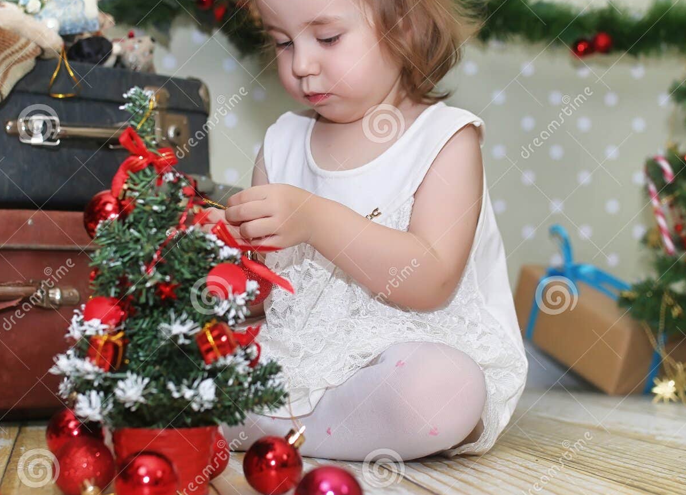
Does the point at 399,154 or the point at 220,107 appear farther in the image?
the point at 220,107

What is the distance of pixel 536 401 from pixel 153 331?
3.58 feet

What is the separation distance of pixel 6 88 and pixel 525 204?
49.7 inches

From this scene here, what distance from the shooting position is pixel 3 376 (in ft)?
3.81

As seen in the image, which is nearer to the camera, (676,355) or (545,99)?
(676,355)

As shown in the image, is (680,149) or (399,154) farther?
(680,149)

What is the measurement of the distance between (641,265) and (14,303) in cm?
150

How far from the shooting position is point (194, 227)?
732 mm

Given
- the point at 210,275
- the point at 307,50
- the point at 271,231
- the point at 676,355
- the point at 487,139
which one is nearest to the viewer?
the point at 210,275

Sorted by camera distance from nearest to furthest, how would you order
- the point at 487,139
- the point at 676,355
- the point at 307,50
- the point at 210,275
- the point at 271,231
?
the point at 210,275 < the point at 271,231 < the point at 307,50 < the point at 676,355 < the point at 487,139

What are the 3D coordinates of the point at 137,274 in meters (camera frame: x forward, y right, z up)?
(0.72, -0.18, -0.02)

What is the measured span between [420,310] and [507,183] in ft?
3.36

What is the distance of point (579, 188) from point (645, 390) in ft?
1.77

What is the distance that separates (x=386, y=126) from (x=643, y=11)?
1.10 metres

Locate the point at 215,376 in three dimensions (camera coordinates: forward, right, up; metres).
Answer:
(0.72, -0.11, -0.11)

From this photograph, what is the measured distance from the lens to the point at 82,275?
122 centimetres

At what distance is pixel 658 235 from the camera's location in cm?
178

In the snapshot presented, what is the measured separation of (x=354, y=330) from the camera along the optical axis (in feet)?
3.38

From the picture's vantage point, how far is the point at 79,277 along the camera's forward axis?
3.99 ft

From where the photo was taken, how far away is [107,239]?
2.36ft

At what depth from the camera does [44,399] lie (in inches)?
46.8

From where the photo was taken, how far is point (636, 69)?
2075 mm

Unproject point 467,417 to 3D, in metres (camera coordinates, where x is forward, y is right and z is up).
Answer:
(0.94, 0.14, -0.19)
